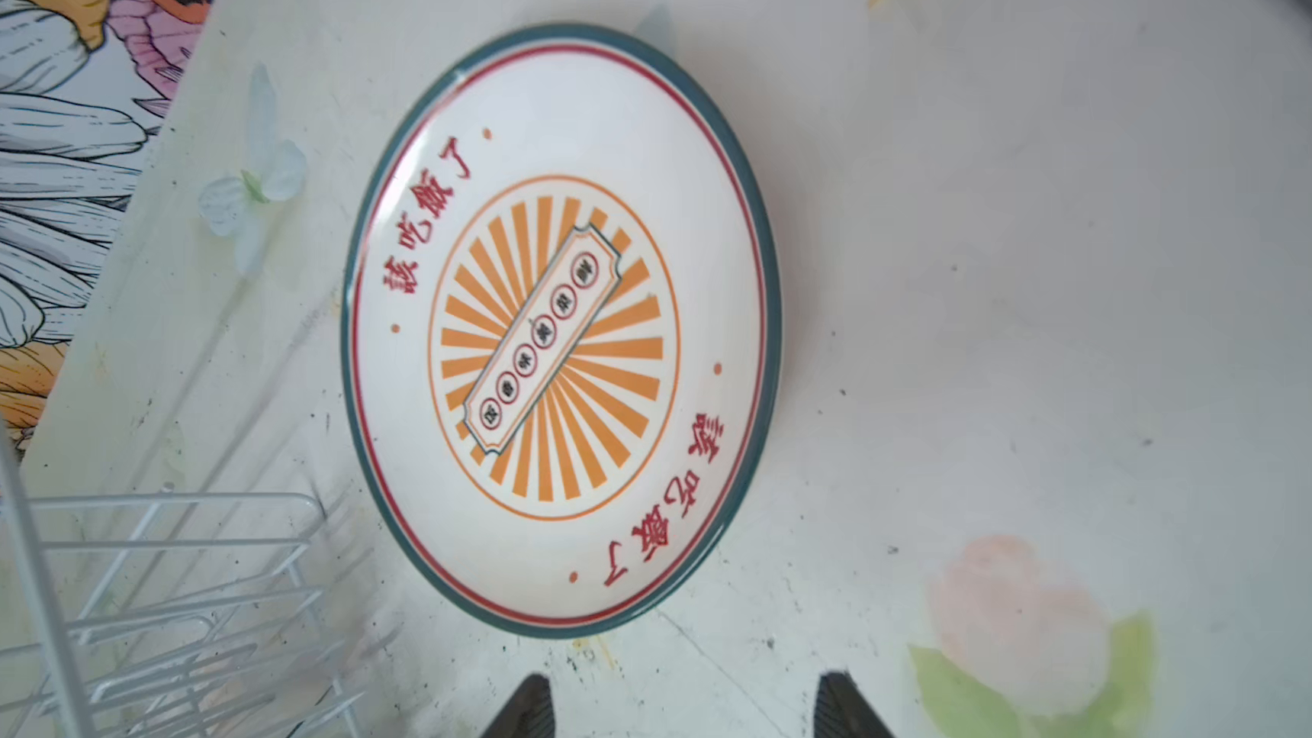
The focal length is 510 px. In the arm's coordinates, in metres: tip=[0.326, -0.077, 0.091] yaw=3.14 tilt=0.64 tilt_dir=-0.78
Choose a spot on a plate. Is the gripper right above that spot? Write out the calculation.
Plate: pixel (563, 310)
Spot straight below the gripper: (793, 568)
Gap right in the image ≈ -0.086 m
Gap up in the image ≈ 0.081 m
Image right, in the arm's axes = (cos(yaw), sin(yaw)) = (cos(3.14), sin(3.14)) = (-1.000, 0.002)
Image up, in the arm's axes = (-sin(yaw), cos(yaw)) = (-0.002, -1.000)
Move = gap right * image right + gap up * image up = -0.086 * (-1.000, 0.002) + 0.081 * (-0.002, -1.000) = (0.086, -0.081) m
New position = tip + move = (0.326, -0.077) + (0.086, -0.081) = (0.412, -0.158) m
Distance to move = sqrt(0.086^2 + (-0.081)^2) = 0.118 m
Lined up (within 0.02 m)? 0.118 >= 0.02, so no
